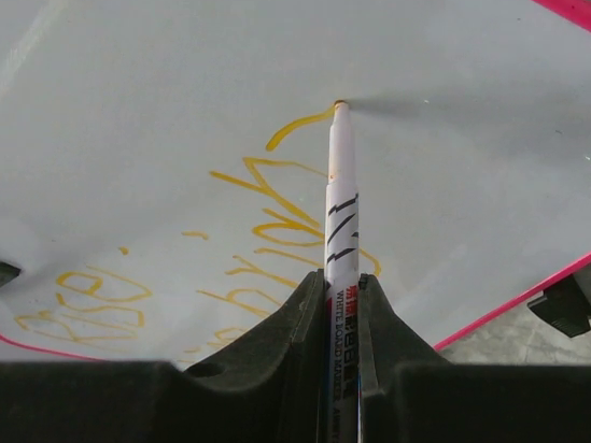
**Question:** Is the white marker at <340, 214> out past 22 centimeters from the camera?
**Answer:** no

**Question:** So how far away from us is the whiteboard at <500, 106> in this picture? In centimeters, please.
**Answer:** 14.5 centimeters

**Question:** Give the depth of the spot at pixel <229, 151> relative to the camera. In centimeters, please.
**Answer:** 18.4 centimeters

